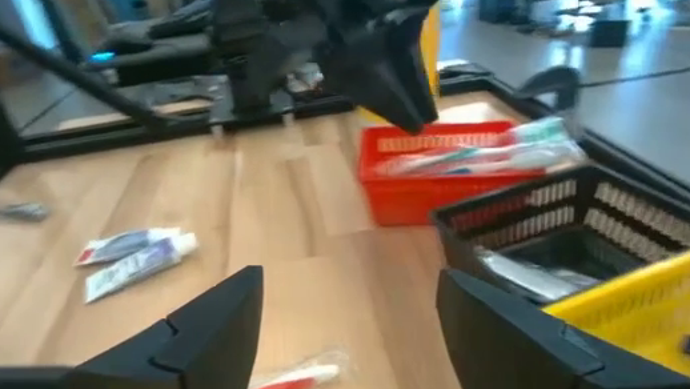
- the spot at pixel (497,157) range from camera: 14.8 in.
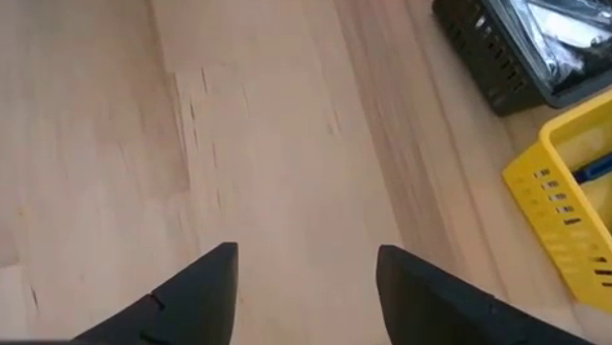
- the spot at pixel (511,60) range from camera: 9.2 in.
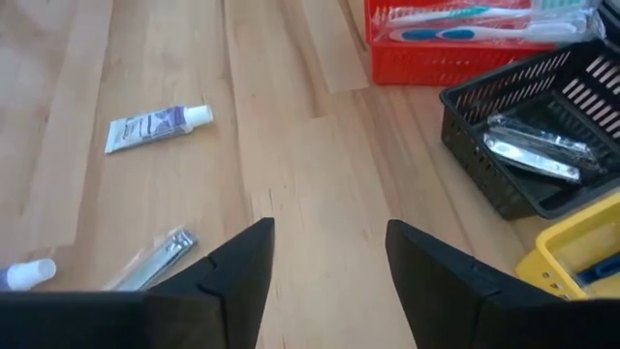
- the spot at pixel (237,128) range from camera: 11.5 in.
